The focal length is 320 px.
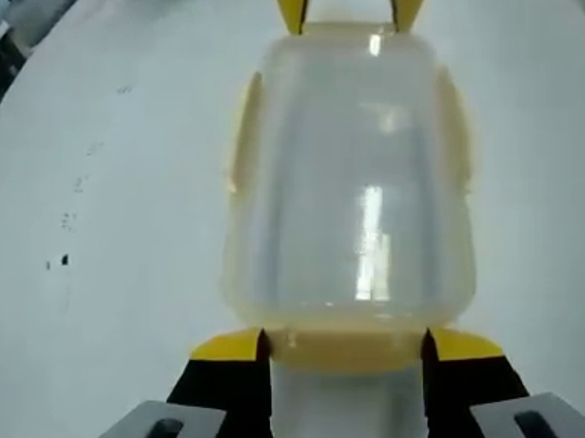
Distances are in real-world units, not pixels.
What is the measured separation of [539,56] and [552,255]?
21.4 cm

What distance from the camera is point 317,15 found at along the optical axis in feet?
0.980

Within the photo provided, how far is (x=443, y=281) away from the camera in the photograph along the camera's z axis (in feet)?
0.543

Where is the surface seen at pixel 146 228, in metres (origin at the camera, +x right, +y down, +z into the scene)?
(-0.121, 0.011, 0.243)

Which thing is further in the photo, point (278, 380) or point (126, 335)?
point (126, 335)

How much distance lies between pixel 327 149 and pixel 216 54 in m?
0.201

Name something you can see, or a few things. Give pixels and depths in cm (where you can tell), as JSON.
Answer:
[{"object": "yellow side latches", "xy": [243, 137]}, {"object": "round white worktop", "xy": [95, 242], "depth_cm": 25.3}, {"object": "yellow end latch", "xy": [347, 350], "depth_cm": 11.3}]

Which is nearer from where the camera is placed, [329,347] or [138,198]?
[329,347]

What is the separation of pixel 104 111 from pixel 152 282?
0.764 feet

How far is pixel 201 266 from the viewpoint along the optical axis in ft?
0.722

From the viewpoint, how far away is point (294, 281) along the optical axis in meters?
0.180

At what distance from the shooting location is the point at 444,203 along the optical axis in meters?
0.177

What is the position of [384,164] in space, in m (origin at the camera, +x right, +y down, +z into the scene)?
(0.057, -0.034, 0.189)

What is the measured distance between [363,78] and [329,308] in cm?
15.9

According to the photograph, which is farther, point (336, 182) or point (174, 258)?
point (174, 258)

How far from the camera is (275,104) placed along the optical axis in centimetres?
22.0

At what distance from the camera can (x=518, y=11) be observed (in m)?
0.247

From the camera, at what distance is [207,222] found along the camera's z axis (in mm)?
232
